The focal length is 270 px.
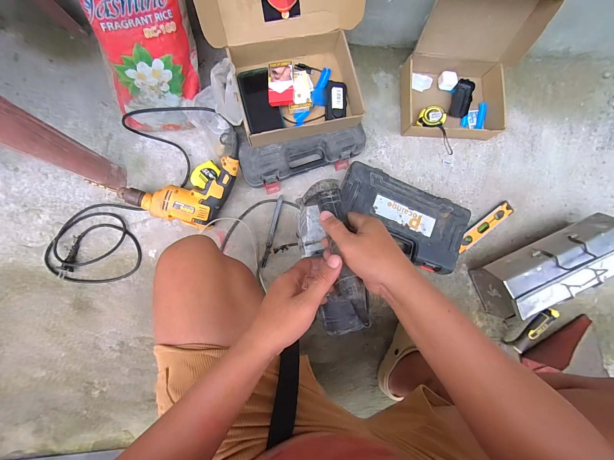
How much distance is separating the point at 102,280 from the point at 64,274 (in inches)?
3.25

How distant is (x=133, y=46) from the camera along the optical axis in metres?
0.499

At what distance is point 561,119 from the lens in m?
0.848

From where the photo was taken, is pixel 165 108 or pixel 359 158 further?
pixel 359 158

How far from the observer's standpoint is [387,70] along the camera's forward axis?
81.4cm

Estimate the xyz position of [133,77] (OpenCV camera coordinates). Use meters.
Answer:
(-0.341, -0.301, 0.540)

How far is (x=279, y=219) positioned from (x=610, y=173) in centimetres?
102.0

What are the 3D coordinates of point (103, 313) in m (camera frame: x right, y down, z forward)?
(-0.508, 0.209, 0.684)

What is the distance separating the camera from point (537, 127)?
83.3cm

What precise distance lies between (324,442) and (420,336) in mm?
175

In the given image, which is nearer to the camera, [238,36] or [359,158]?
[238,36]

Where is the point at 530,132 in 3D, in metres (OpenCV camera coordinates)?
(0.673, -0.293, 0.824)

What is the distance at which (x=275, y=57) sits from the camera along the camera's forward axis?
642 mm

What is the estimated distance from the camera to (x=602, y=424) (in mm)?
360

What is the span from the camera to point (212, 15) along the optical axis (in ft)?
1.727

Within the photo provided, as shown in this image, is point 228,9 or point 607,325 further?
point 607,325

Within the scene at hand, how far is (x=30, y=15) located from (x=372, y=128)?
0.902 m

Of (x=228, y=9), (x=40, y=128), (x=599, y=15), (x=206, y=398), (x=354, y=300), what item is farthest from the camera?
(x=599, y=15)

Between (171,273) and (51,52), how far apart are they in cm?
72.6

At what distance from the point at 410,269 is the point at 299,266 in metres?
0.136

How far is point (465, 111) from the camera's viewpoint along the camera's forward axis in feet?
2.618

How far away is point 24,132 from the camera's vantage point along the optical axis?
1.490ft

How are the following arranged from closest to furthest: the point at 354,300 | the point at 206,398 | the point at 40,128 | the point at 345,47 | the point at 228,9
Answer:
1. the point at 206,398
2. the point at 354,300
3. the point at 40,128
4. the point at 228,9
5. the point at 345,47
